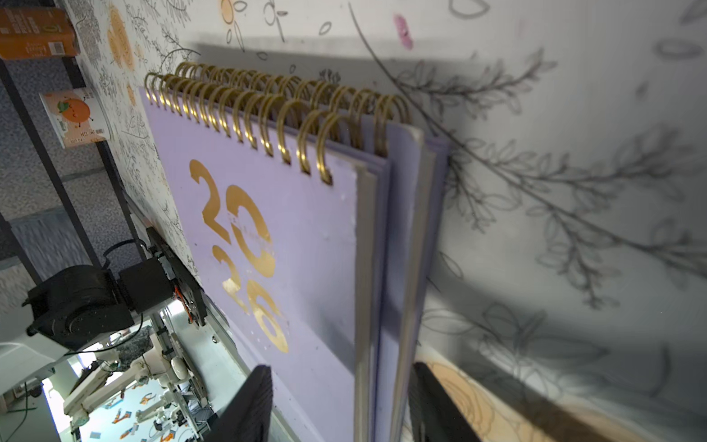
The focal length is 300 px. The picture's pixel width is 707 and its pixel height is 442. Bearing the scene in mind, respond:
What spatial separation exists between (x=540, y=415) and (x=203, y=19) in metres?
0.191

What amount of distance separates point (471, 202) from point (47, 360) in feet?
1.596

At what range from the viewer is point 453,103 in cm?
7.1

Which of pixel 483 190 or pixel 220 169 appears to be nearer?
pixel 483 190

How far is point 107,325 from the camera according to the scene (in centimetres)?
36.5

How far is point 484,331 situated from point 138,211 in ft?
2.033

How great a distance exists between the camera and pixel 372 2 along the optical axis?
7.5cm

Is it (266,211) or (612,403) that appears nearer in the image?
(612,403)

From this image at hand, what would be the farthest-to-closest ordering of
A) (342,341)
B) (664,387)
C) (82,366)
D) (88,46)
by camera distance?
(82,366) > (88,46) > (342,341) > (664,387)

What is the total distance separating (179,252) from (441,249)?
1.273ft

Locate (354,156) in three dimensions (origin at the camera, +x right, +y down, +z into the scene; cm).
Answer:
(0.0, -1.4, 7.0)

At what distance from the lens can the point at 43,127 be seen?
49.6cm

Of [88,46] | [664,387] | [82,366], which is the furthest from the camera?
[82,366]

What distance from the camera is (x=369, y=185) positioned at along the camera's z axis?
0.068 m

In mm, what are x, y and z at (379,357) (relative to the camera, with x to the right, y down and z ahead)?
(8, 42, 103)

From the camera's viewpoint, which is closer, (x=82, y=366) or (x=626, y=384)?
(x=626, y=384)

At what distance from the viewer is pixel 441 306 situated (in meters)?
0.098

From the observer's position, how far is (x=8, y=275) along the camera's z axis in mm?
530

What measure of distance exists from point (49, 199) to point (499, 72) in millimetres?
768

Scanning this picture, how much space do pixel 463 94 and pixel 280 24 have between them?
0.070m

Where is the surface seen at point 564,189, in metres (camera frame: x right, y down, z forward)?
(0.042, -0.006, 0.063)

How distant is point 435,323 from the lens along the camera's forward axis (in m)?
0.102

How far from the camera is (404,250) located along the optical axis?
0.080 metres
